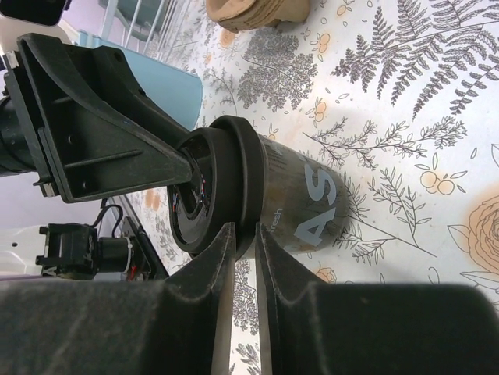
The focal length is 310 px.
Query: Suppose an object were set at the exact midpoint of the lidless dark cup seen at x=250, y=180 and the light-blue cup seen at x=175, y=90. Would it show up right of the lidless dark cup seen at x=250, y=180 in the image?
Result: no
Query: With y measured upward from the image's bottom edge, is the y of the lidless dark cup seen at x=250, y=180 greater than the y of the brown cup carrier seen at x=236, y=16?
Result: no
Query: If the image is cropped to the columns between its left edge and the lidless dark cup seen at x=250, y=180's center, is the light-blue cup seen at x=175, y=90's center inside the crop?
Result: yes
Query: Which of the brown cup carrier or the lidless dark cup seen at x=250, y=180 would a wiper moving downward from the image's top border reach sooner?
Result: the brown cup carrier
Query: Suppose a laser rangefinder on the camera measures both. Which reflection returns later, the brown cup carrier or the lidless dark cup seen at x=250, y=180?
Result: the brown cup carrier
